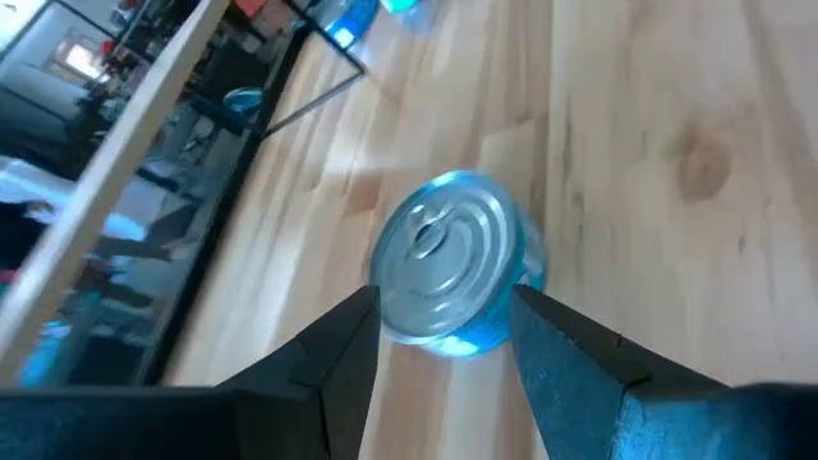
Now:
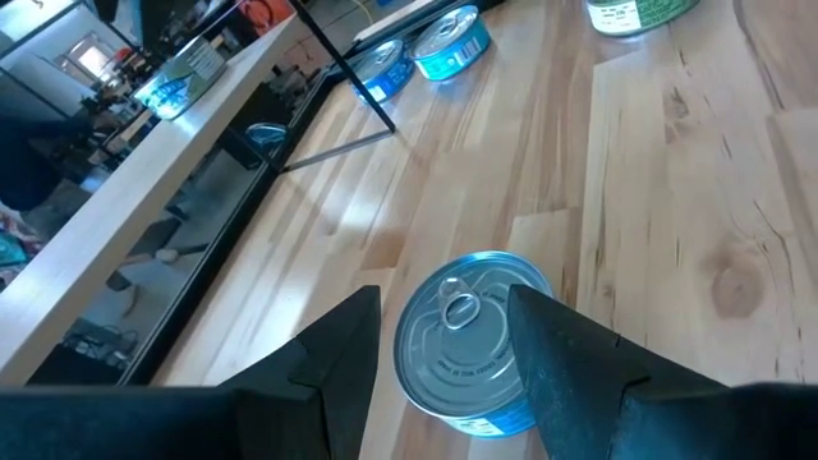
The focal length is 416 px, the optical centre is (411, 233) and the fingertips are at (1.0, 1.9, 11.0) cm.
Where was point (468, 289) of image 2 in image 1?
[434, 216]
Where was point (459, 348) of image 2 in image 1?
[427, 274]
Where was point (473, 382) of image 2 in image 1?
[442, 305]
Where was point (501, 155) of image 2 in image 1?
[467, 74]
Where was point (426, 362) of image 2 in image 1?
[399, 292]
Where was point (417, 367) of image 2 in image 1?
[390, 299]
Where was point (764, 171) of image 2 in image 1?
[733, 38]
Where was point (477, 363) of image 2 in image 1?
[444, 286]
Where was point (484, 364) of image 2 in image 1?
[451, 285]
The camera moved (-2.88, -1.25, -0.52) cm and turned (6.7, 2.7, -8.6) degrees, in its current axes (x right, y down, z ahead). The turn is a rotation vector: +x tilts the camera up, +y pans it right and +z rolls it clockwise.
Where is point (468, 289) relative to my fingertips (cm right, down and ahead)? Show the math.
Match in image 1: (434, 216)
Lens distortion: small
With the camera's turn undone = (434, 216) rotated by (-6.7, -2.7, 8.6) degrees = (413, 267)
Parallax in x = 413 - 468 = -55 px
Pixels from centre = 413 - 411 = 2 px
Depth = (focal length * move right - pixels from centre * move ahead) / parallax = (416 * (-2.88) - 2 * (-0.52)) / (-55) = (-1198.08 - (-1.04)) / (-55) = -1197.04 / (-55) = 21.8 cm
Right of the camera = (x - centre x) * depth / focal length = (468 - 411) * 21.8 / 416 = 3.0 cm
Down from the camera = (y - centre y) * depth / focal length = (289 - 233) * 21.8 / 416 = 2.9 cm
From the fingertips = (right, down, depth) - fingertips = (3.0, 2.9, 21.8) - (1.0, 1.9, 11.0) = (2.0, 1.0, 10.8) cm
Would closing now pinch that exact spot? no
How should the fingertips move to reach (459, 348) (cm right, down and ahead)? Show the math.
Match in image 1: (427, 274)
Lens distortion: small
With the camera's turn undone = (427, 274) rotated by (-6.7, -2.7, 8.6) degrees = (397, 324)
Parallax in x = 397 - 459 = -62 px
Pixels from centre = 397 - 411 = -14 px
Depth = (focal length * move right - pixels from centre * move ahead) / parallax = (416 * (-2.88) - (-14) * (-0.52)) / (-62) = (-1198.08 - 7.28) / (-62) = -1205.36 / (-62) = 19.4 cm
Right of the camera = (x - centre x) * depth / focal length = (459 - 411) * 19.4 / 416 = 2.2 cm
Down from the camera = (y - centre y) * depth / focal length = (348 - 233) * 19.4 / 416 = 5.4 cm
From the fingertips = (right, down, depth) - fingertips = (2.2, 5.4, 19.4) - (1.0, 1.9, 11.0) = (1.2, 3.5, 8.4) cm
Would closing now pinch that exact spot? no
